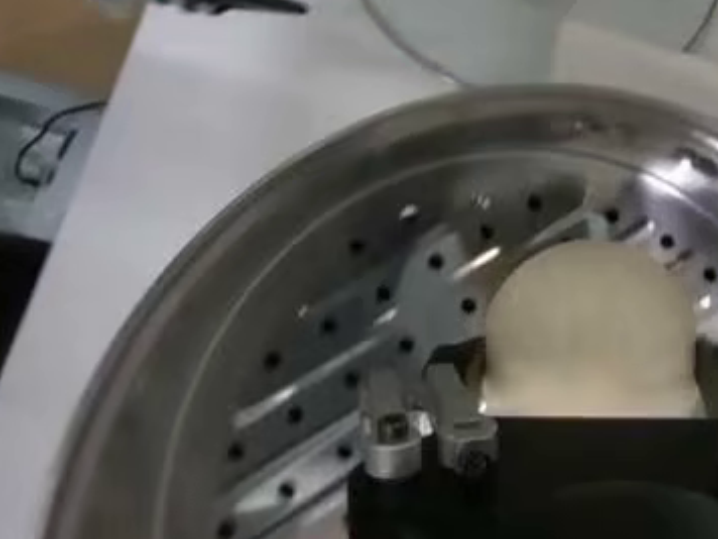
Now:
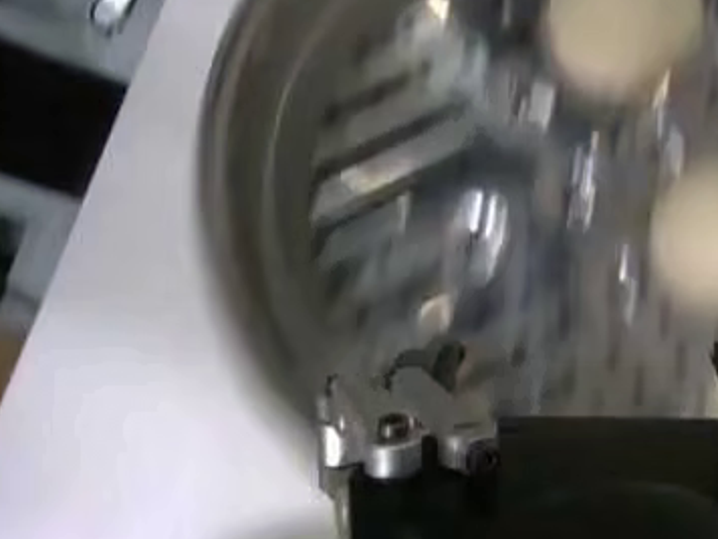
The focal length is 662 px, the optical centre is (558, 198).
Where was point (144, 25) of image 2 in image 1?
[70, 179]
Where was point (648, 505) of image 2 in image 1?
on the gripper
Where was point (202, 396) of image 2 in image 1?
out of view
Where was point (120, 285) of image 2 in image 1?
out of view
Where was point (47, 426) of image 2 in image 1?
out of view
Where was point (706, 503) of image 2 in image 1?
on the gripper
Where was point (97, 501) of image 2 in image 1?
out of view
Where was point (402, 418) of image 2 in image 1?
on the gripper
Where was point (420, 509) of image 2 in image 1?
on the gripper
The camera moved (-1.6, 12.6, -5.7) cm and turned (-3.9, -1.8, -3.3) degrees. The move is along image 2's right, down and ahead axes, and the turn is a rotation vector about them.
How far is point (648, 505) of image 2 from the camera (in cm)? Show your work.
Same point in image 1: it moves with the camera, so can't triangulate
Depth ≈ 13.2 cm
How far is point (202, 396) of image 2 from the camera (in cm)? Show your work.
Same point in image 1: out of view, so can't triangulate
Depth ≈ 43.5 cm
